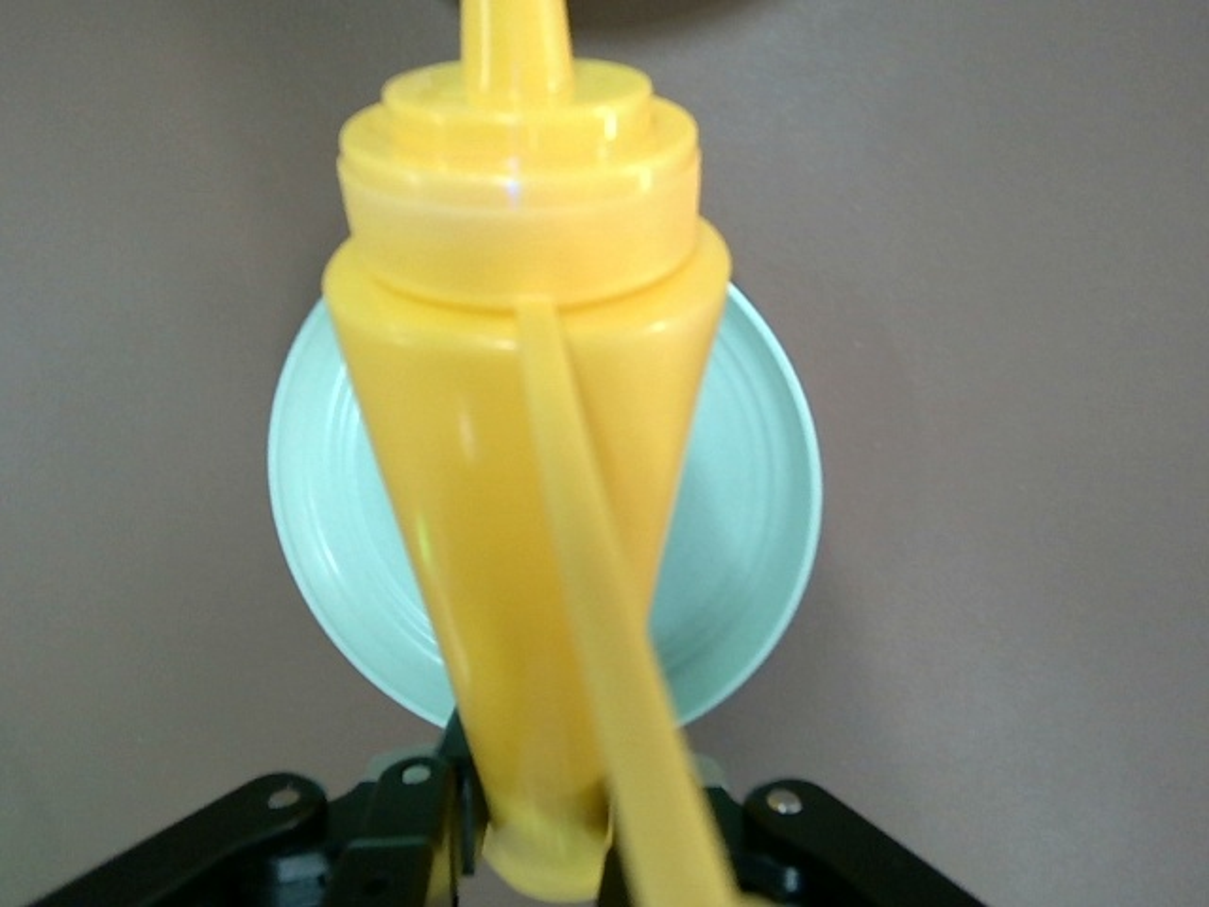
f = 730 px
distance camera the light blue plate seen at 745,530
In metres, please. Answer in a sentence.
From the lens, the light blue plate seen at 745,530 is about 0.261 m away.
